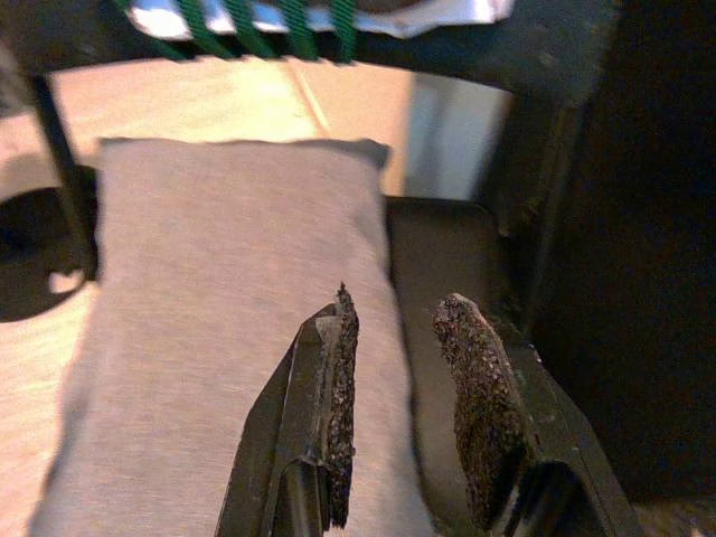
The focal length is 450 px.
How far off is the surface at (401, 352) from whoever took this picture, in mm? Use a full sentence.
Measured from the camera, the surface at (401, 352) is 332 millimetres away.

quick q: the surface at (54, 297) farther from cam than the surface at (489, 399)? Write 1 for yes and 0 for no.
1

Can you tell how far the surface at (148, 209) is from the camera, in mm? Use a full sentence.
The estimated depth of the surface at (148, 209) from the camera is 352 millimetres.

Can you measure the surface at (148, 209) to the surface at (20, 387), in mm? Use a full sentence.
The 3D distance between the surface at (148, 209) and the surface at (20, 387) comes to 691 millimetres.

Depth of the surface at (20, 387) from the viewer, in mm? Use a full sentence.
The estimated depth of the surface at (20, 387) from the camera is 808 millimetres.

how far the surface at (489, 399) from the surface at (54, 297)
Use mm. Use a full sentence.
The surface at (489, 399) and the surface at (54, 297) are 1017 millimetres apart.

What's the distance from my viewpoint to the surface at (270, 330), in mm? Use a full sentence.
The photo places the surface at (270, 330) at a depth of 294 millimetres.

